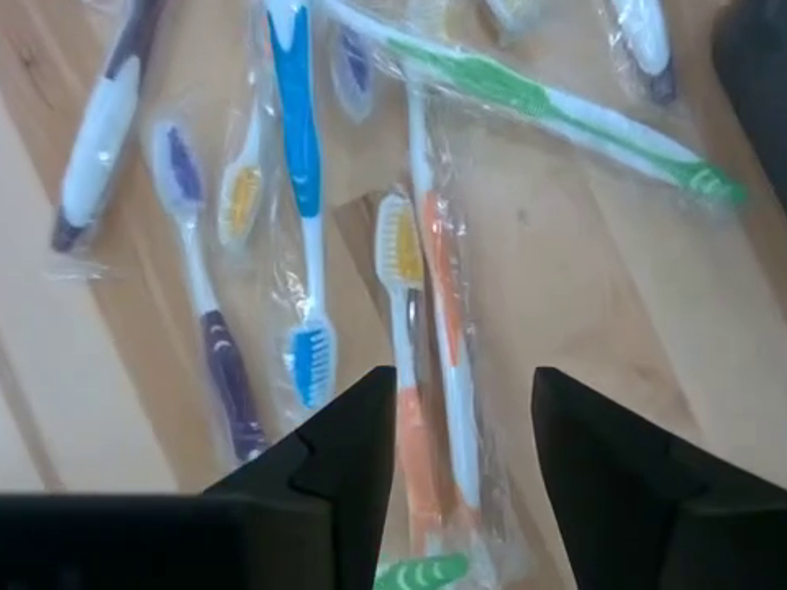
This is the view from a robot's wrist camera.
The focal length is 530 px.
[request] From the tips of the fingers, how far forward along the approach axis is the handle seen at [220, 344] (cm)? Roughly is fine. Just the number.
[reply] 7
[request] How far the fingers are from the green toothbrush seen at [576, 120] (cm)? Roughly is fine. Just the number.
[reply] 11
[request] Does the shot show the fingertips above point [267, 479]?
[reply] yes
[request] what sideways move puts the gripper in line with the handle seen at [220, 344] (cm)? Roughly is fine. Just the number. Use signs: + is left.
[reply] 8
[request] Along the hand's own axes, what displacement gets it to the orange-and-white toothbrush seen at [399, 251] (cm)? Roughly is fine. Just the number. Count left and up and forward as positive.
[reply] (2, 1, 8)
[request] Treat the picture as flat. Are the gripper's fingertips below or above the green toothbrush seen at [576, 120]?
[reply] below
